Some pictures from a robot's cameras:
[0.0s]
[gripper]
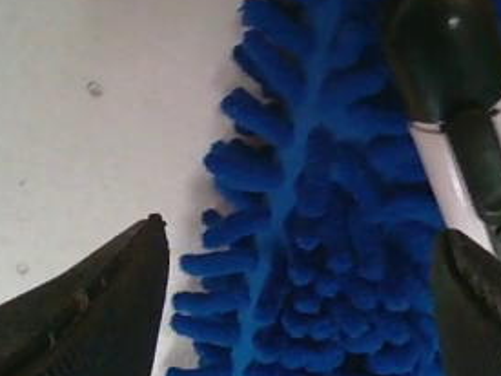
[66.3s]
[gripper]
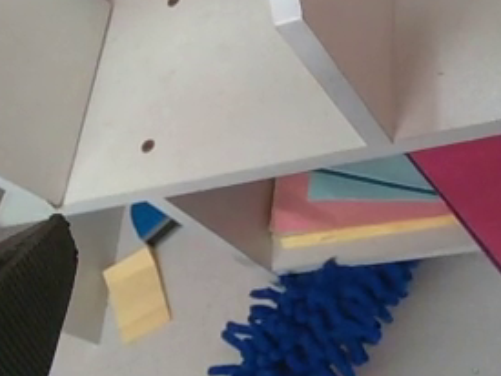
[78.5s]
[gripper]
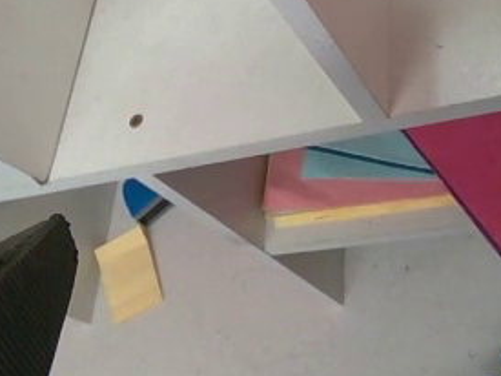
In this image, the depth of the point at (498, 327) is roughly 47.8 centimeters.
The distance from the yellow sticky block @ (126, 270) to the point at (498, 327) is 33.0 centimeters.
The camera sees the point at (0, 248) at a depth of 12.9 centimeters.
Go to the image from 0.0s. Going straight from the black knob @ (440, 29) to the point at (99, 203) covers 14.5 centimeters.
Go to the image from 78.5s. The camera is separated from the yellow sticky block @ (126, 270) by 65.8 centimeters.
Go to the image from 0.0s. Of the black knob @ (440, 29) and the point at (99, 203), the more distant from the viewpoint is the point at (99, 203).
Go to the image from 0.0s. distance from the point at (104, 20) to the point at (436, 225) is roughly 12.5 centimeters
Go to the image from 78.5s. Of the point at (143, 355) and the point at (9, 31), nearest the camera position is the point at (9, 31).
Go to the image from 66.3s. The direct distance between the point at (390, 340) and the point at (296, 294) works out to 11.7 centimeters.
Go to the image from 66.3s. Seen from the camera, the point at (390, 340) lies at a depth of 52.9 centimeters.
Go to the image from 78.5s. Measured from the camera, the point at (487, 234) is 36.3 centimeters away.
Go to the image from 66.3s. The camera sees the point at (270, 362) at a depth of 42.0 centimeters.
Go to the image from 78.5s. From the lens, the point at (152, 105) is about 36.2 centimeters away.
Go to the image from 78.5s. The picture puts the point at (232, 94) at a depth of 33.8 centimeters.
